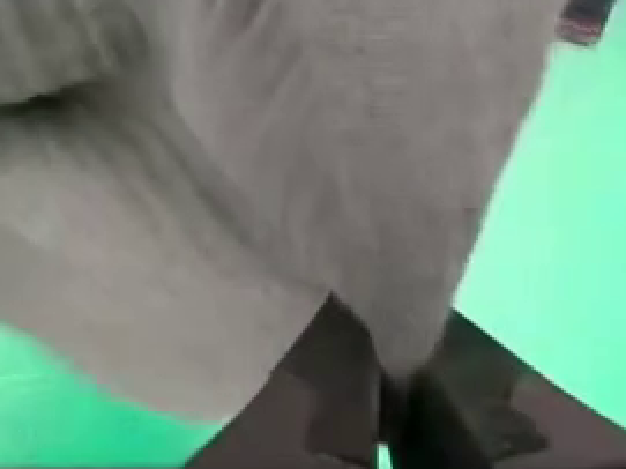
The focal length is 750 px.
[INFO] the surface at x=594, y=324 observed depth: 0.22 metres
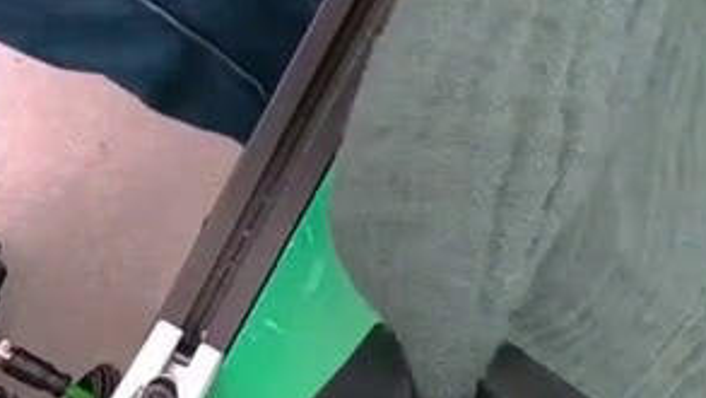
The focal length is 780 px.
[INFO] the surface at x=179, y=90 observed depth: 0.46 metres
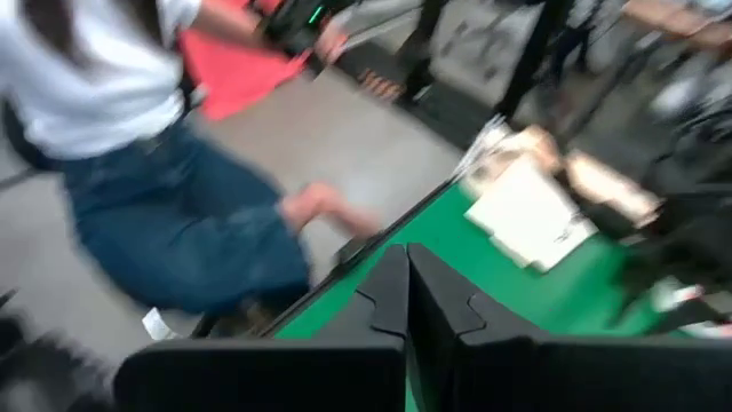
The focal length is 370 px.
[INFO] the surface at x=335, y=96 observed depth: 2.22 metres
